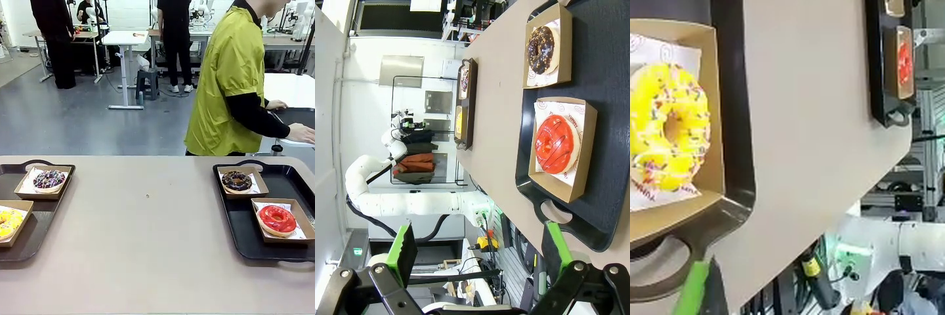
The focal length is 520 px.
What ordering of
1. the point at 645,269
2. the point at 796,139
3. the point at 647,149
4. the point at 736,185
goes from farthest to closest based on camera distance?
the point at 796,139 > the point at 736,185 > the point at 645,269 > the point at 647,149

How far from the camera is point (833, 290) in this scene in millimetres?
1087

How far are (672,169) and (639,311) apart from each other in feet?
0.400

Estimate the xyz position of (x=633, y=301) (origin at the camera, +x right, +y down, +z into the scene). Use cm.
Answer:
(-11.0, 10.3, 35.1)

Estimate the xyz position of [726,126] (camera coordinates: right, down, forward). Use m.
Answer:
(-0.058, -0.028, 0.488)

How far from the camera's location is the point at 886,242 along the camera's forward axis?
114.6 cm

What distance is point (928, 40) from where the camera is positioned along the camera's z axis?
2797 millimetres

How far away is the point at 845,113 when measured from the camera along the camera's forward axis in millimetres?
808

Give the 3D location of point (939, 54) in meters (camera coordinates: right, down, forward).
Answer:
(0.853, -0.569, 2.778)

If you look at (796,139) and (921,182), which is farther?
(921,182)

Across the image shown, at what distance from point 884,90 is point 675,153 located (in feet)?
2.220

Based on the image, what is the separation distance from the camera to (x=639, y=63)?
0.367 meters

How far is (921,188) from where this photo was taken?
2622 millimetres

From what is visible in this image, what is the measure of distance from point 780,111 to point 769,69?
0.183 ft

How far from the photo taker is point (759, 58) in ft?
1.849

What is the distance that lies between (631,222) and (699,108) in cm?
10.1

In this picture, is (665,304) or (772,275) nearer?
(665,304)

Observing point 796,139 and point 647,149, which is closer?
point 647,149

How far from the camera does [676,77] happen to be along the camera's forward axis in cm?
37.4

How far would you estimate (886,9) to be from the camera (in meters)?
0.904

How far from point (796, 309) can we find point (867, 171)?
0.311 m

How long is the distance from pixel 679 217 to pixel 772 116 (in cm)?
21.1

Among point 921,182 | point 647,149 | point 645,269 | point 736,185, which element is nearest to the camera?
point 647,149
